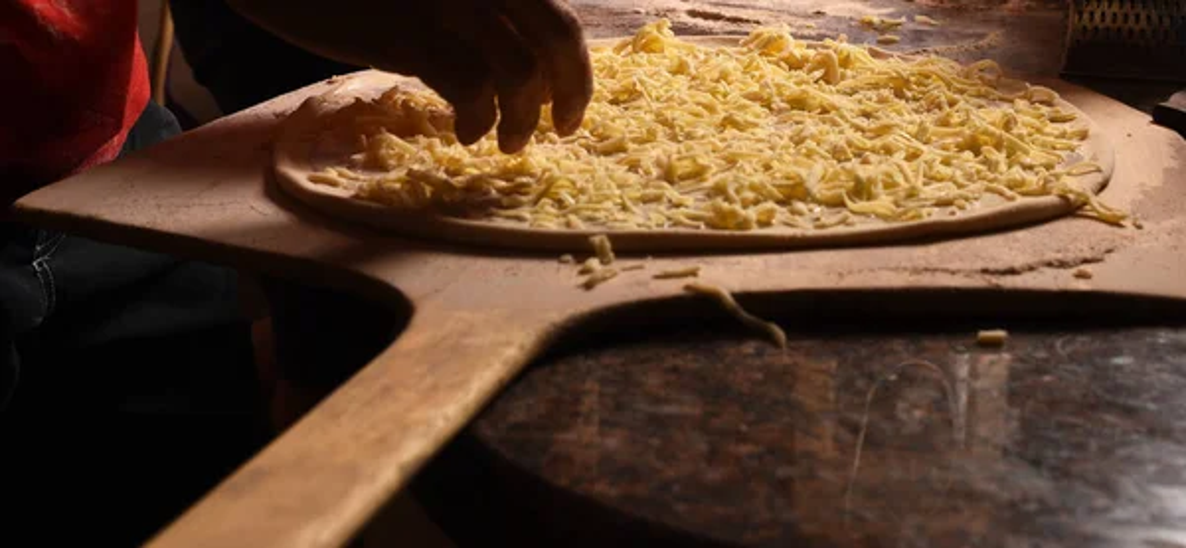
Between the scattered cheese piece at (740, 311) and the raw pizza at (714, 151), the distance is 155 mm.
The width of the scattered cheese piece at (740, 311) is 5 mm.
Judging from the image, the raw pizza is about 374 mm long.
